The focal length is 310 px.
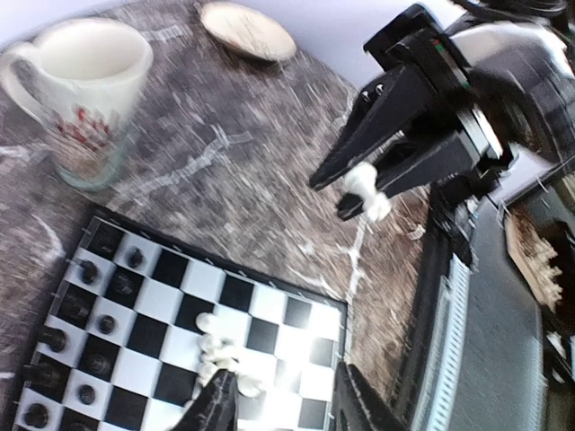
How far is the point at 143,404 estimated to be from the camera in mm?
189

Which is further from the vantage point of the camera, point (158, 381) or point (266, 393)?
point (266, 393)

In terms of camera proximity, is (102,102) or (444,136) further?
(102,102)

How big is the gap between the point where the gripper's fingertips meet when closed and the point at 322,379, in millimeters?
203

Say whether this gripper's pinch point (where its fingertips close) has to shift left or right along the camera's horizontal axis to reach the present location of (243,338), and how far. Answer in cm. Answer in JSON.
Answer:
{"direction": "left", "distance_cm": 3.4}

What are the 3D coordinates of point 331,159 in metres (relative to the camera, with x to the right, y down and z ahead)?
(0.025, -0.028, 0.147)

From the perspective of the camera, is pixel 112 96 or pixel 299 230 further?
pixel 299 230

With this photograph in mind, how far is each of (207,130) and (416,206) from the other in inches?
14.53

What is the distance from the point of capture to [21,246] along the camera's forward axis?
0.686 ft

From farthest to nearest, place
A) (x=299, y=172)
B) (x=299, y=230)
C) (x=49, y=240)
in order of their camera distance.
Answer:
1. (x=299, y=172)
2. (x=299, y=230)
3. (x=49, y=240)

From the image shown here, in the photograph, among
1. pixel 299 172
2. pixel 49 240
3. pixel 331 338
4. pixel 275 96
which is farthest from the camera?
pixel 275 96

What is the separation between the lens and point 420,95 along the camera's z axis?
0.407 feet

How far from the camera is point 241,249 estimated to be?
1.039 feet

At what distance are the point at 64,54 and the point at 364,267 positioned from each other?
0.397m

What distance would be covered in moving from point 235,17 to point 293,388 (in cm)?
65.1

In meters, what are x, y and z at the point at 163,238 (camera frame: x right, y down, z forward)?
(-0.105, 0.020, 0.266)

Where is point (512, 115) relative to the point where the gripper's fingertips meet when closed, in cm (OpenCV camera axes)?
(7.1, -8.6, -1.7)

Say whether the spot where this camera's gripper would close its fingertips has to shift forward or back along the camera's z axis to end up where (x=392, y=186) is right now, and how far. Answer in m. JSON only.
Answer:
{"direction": "forward", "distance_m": 0.050}

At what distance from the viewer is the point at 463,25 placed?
131 millimetres

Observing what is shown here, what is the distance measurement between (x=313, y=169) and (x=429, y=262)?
23.9 centimetres

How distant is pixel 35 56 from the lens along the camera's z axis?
0.150 metres

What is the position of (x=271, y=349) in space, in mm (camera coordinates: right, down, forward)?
(-7, 119, 260)

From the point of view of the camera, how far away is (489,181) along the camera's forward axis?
44.8cm

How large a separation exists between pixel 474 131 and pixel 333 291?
0.252 m

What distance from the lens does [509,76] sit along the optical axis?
0.208ft

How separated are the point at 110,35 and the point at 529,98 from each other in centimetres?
28.0

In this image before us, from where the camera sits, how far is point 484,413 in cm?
34.6
